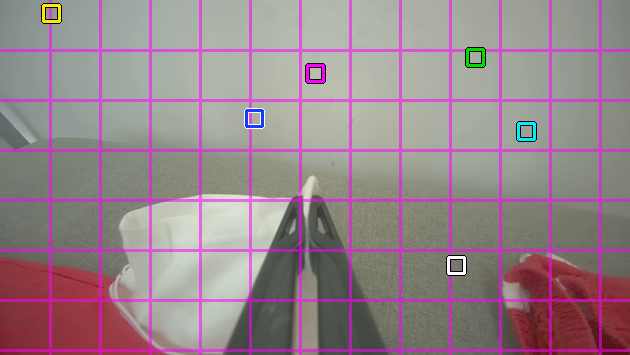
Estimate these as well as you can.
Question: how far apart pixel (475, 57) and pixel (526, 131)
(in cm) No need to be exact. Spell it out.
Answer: Thirteen centimetres

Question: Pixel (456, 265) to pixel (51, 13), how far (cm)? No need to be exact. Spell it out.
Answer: Seventy-nine centimetres

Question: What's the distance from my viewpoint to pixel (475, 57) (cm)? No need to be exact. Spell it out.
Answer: Twenty-nine centimetres

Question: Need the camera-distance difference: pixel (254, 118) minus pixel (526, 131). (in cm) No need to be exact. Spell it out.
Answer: Thirteen centimetres

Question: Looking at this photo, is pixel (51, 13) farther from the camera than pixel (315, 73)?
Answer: Yes

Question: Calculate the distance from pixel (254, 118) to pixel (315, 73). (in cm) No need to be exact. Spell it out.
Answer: Fifteen centimetres

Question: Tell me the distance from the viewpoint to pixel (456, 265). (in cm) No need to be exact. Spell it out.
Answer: Twenty-one centimetres

